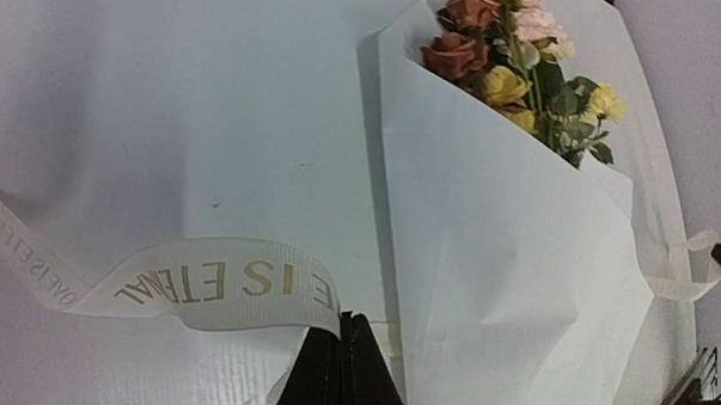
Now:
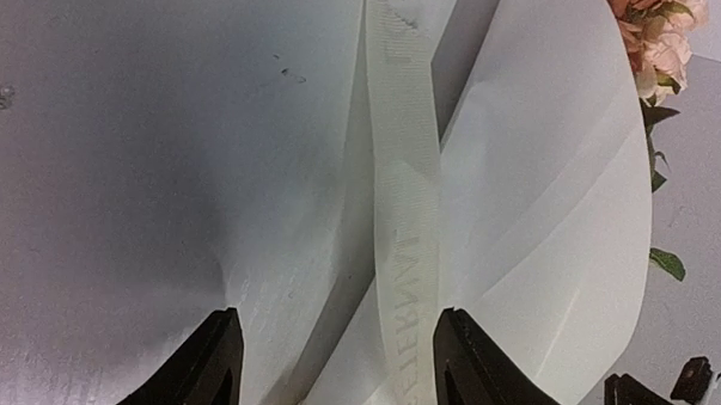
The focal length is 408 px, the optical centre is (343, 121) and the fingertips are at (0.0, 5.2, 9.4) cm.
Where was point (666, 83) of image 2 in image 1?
[548, 43]
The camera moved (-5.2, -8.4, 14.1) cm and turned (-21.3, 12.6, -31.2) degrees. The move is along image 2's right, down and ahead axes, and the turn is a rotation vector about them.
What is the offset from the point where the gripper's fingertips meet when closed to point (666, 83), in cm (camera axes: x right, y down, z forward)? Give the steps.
In image 1: (548, 43)
Lens distortion: too large to triangulate
Estimated depth ≈ 21.7 cm
Right of the camera ≈ 22.0 cm
Down from the camera ≈ -2.6 cm
Offset = (right, down, depth) - fingertips = (22.0, -2.6, 21.7) - (0.0, 5.2, 9.4) = (22.0, -7.8, 12.3) cm
Between the fingers? no
